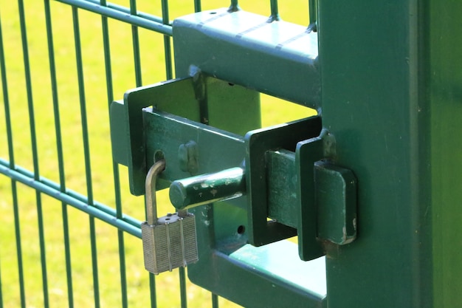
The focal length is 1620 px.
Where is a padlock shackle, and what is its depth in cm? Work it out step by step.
Position in the image: (152, 190)
Edges: (149, 224), (156, 162)
Apparent size = sqrt((156 - 149)^2 + (224 - 162)^2) = 62 px
True size ≈ 4.4 cm
Depth = focal length * true size / apparent size = 1620 * 4.4 / 62 = 115.0 cm
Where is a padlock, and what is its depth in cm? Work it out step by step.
Position in the image: (166, 232)
Edges: (153, 165), (173, 267)
Apparent size = sqrt((173 - 153)^2 + (267 - 165)^2) = 104 px
True size ≈ 7.4 cm
Depth = focal length * true size / apparent size = 1620 * 7.4 / 104 = 115.3 cm
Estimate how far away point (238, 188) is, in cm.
106.2
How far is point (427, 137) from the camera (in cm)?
98.2
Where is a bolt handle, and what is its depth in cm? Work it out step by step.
Position in the image: (207, 188)
Edges: (170, 197), (244, 179)
Apparent size = sqrt((244 - 170)^2 + (197 - 179)^2) = 76 px
True size ≈ 5.0 cm
Depth = focal length * true size / apparent size = 1620 * 5.0 / 76 = 106.6 cm
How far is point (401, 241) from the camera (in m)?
1.002
